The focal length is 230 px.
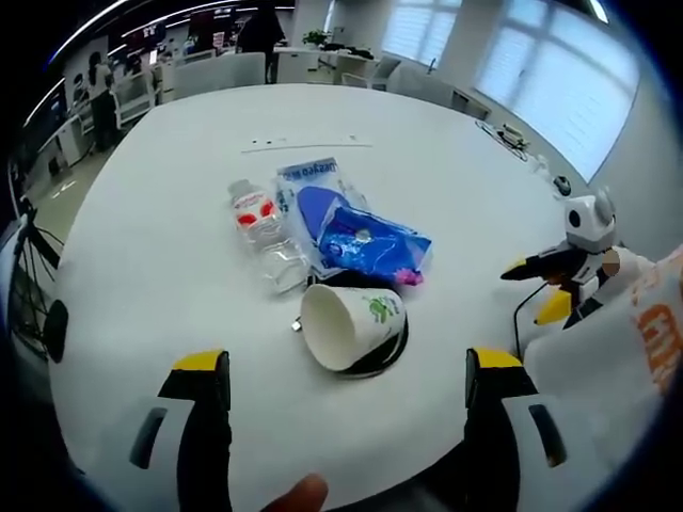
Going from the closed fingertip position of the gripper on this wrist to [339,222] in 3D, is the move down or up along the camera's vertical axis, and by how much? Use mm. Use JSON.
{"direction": "up", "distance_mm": 86}

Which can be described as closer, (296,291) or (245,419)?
(245,419)

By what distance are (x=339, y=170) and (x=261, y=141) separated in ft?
0.669

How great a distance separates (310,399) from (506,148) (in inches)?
54.44

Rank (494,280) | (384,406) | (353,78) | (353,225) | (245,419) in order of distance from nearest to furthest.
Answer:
(245,419)
(384,406)
(353,225)
(494,280)
(353,78)

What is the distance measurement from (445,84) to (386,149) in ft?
4.222

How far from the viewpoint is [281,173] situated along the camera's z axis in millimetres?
338

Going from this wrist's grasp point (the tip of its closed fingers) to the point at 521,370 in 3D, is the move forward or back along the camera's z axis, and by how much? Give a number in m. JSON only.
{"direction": "back", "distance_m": 0.062}

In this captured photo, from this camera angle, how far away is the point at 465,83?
1.873m

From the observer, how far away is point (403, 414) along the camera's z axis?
0.188 metres

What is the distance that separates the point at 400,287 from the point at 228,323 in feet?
0.689

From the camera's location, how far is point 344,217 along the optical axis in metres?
0.259

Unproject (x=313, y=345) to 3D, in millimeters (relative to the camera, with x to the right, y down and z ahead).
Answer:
(-31, 82, 188)

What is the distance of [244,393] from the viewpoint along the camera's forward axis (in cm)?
17.2

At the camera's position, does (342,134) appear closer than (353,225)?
No

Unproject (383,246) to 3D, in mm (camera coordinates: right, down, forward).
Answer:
(43, -8, 271)

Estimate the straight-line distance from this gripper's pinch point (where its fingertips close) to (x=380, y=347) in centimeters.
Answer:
11.3

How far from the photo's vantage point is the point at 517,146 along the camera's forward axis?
1035mm

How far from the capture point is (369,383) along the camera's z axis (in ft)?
0.671

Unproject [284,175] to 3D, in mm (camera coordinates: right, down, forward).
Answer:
(-103, -125, 339)

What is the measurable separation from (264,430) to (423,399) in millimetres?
170

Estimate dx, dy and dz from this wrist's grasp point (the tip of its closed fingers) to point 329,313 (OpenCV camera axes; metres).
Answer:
(-0.013, -0.002, 0.052)

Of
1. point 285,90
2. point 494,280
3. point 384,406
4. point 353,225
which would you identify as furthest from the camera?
point 285,90

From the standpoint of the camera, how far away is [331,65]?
3.321 meters

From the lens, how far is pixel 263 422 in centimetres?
15.9

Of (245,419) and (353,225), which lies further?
(353,225)

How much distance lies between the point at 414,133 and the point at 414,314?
57.8 cm
